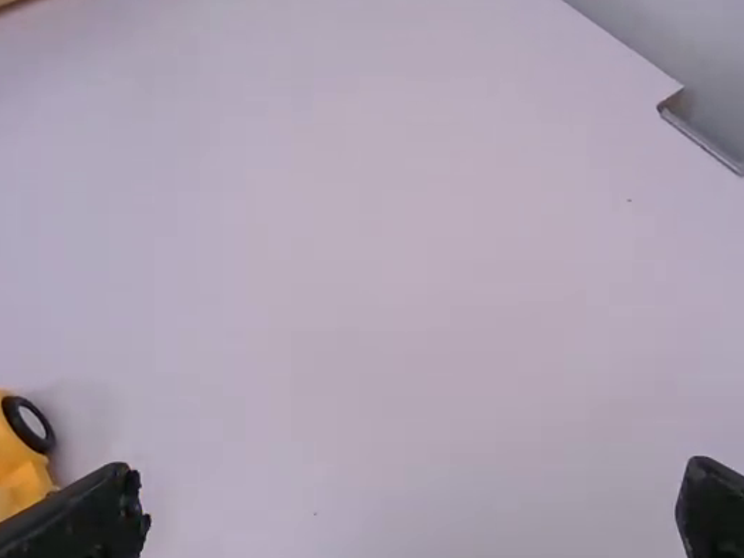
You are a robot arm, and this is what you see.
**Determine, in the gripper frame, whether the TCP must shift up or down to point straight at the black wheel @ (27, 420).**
down

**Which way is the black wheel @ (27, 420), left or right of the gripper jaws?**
left

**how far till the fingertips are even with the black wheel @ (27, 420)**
11.0 cm

